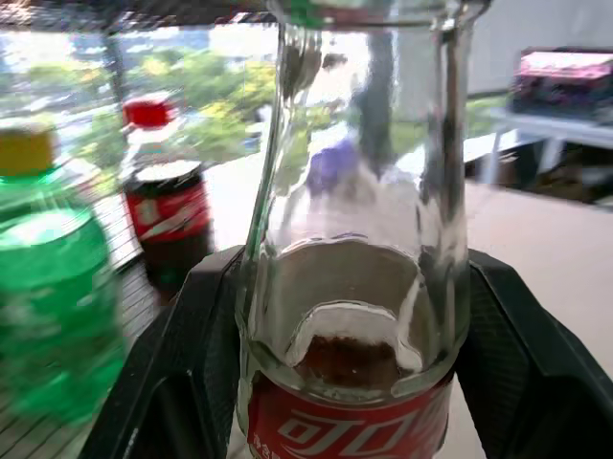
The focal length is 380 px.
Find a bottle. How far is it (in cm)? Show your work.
Pixel: (369, 391)
Opposite edges: (251, 223), (466, 234)
Size in pixels = sqrt((466 - 251)**2 + (234 - 223)**2) = 215 px
Real size ~ 4.0 cm
Distance from the camera = focal length * real size / size in pixels = 380 * 4.0 / 215 = 7.1 cm
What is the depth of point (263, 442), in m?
0.07
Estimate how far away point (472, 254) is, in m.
0.08
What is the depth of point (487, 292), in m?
0.07
